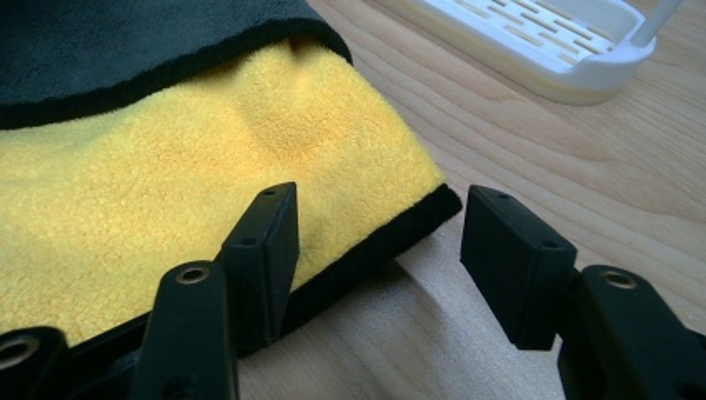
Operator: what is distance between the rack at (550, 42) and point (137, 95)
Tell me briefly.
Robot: It's about 19.7 cm.
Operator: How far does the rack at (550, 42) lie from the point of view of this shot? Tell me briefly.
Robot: Depth: 18.6 cm.
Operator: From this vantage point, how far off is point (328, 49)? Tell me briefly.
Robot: It's about 14.4 cm away.
